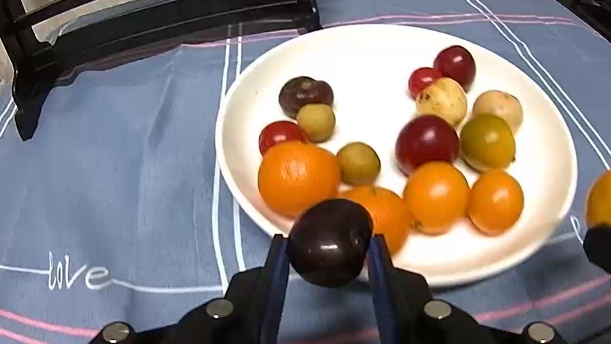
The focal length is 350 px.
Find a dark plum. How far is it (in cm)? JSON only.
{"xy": [329, 242], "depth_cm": 10.9}
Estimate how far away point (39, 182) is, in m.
0.226
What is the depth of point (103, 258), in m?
0.181
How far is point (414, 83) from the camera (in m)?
0.268
